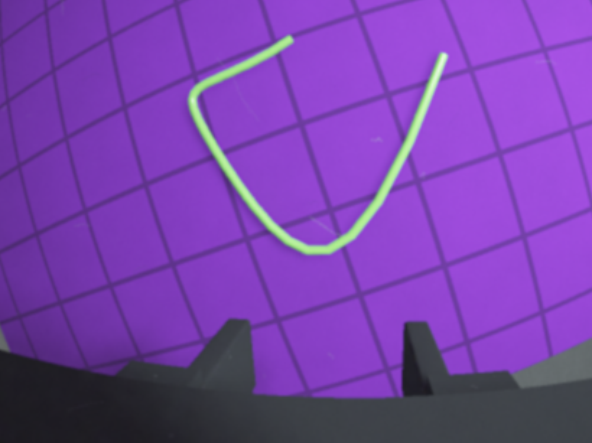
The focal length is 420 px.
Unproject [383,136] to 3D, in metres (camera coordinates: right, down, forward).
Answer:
(0.049, -0.049, 0.232)

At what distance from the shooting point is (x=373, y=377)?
0.817ft

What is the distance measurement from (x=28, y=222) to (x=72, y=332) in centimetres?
8.7

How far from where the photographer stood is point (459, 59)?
220 millimetres

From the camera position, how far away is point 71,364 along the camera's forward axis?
28.3cm

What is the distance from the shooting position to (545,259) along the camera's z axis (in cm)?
22.5

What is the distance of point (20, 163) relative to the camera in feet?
0.890

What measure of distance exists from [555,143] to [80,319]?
343mm

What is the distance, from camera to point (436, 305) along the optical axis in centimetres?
23.8

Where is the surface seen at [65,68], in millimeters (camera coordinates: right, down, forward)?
(-169, -105, 258)

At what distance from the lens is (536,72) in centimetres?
21.3

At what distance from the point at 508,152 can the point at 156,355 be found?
0.862ft

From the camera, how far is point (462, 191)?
0.229 metres

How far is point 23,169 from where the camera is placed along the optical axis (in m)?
0.271

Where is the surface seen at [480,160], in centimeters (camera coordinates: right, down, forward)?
(10.6, -3.5, 22.5)
